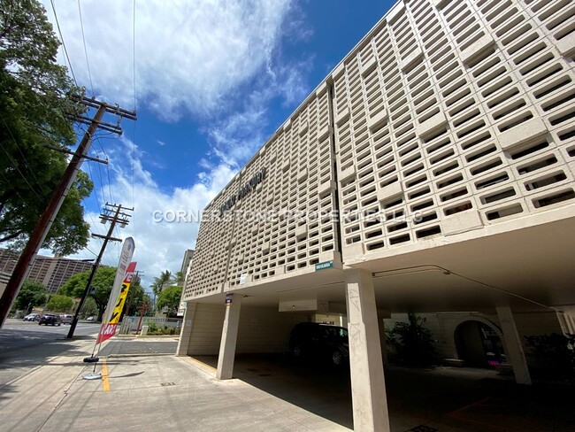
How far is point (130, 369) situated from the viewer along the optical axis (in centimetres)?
848

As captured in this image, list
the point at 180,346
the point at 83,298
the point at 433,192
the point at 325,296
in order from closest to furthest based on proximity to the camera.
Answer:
the point at 433,192 → the point at 325,296 → the point at 180,346 → the point at 83,298

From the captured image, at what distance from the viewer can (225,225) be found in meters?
11.0

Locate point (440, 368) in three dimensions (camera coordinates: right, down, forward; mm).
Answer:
(7082, 7082, 11703)

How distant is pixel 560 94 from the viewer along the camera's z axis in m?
2.87

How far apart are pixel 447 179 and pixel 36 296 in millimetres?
67679

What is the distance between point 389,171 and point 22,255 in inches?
442

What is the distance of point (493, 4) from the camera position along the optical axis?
4.00 m

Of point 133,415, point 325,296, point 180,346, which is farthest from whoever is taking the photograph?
point 180,346

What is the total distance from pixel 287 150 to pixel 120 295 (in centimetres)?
731

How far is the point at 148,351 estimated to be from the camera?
13008 mm

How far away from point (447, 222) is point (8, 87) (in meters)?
12.1

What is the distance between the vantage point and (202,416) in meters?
4.78

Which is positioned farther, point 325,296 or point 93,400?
point 325,296

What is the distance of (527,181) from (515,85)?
1.38 metres

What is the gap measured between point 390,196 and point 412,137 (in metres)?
1.07

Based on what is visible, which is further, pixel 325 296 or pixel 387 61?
pixel 325 296

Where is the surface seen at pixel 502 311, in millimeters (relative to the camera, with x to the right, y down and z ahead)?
(8148, 3597, 9539)

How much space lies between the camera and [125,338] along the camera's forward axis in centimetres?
2030

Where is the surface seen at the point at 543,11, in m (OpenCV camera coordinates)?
(3.39, -2.70, 3.34)

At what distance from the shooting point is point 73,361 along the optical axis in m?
9.06

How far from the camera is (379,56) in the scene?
559 centimetres

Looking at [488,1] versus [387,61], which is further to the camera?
[387,61]
